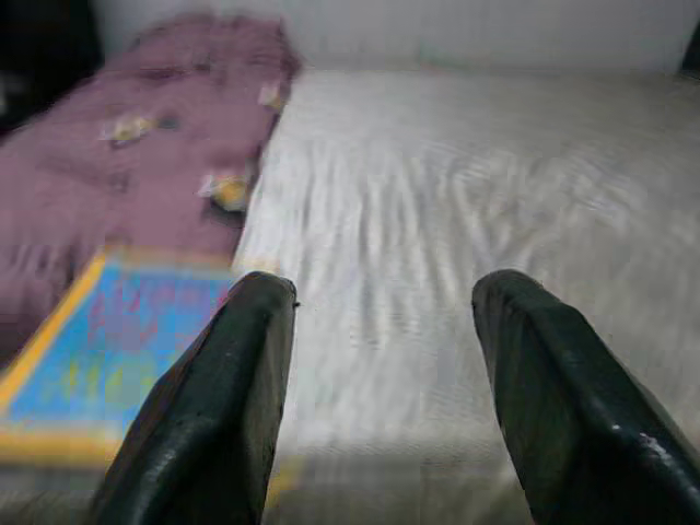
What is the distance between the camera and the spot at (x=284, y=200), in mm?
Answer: It's roughly 610 mm from the lens.
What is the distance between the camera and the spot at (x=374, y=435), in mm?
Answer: It's roughly 308 mm from the lens.
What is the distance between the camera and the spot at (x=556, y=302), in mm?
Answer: It's roughly 79 mm from the lens.
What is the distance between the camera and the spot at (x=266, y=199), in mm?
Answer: It's roughly 612 mm from the lens.
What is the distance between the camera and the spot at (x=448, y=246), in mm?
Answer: It's roughly 518 mm from the lens.
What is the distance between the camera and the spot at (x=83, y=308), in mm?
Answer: It's roughly 361 mm from the lens.
